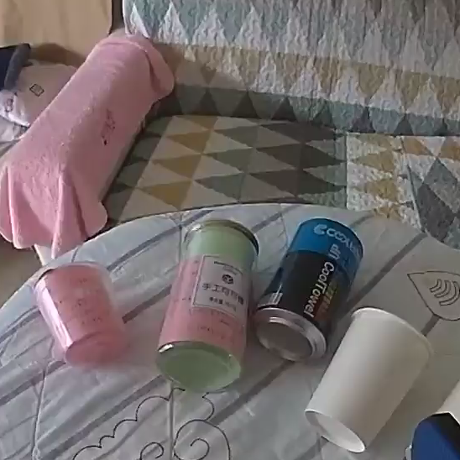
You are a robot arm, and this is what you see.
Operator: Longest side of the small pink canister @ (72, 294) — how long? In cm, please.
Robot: 8.6 cm
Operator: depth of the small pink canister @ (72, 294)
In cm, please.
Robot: 40.9 cm
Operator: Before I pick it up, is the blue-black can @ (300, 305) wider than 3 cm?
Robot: yep
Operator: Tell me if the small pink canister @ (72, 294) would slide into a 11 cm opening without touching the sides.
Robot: yep
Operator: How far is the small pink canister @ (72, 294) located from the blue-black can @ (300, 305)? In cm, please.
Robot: 18.0 cm
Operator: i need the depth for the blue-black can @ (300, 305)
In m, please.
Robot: 0.388 m
